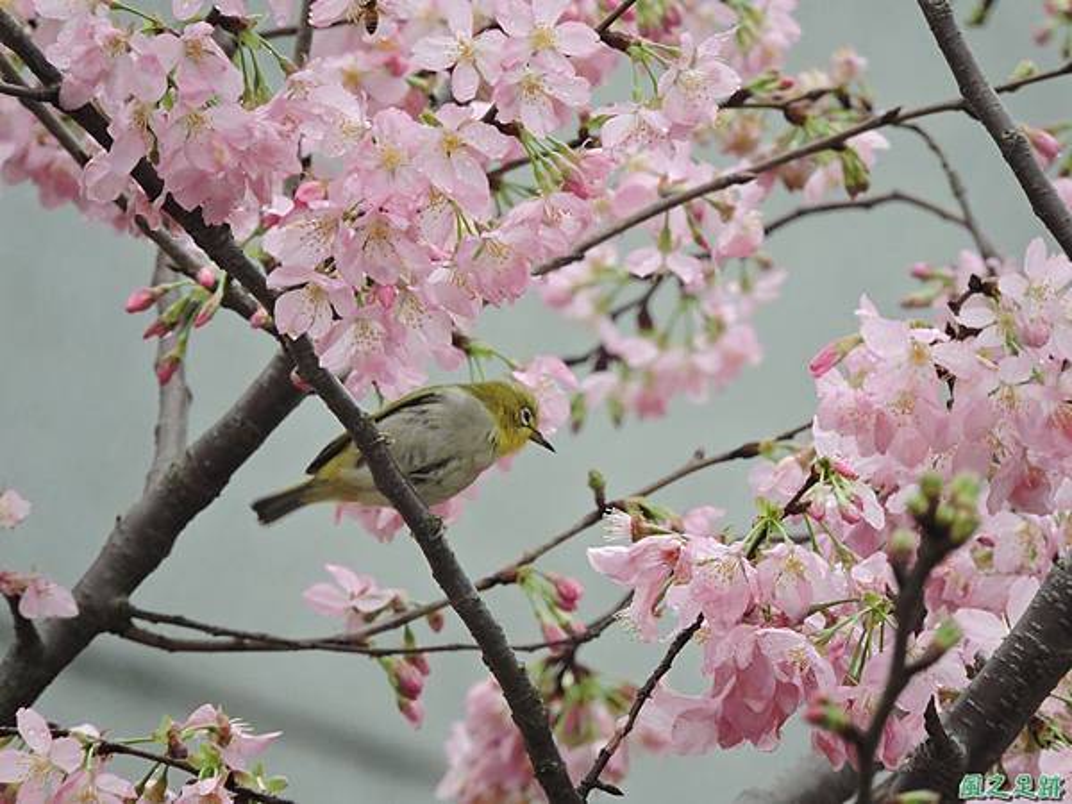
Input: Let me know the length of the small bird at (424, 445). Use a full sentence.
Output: Physically, the small bird at (424, 445) is about 11.1 cm in length.
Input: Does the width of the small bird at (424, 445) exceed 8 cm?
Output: no
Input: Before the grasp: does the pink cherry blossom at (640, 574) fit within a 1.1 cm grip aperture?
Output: no
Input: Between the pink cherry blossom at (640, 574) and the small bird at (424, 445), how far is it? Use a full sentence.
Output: The distance of the small bird at (424, 445) from the pink cherry blossom at (640, 574) is about 18.8 cm.
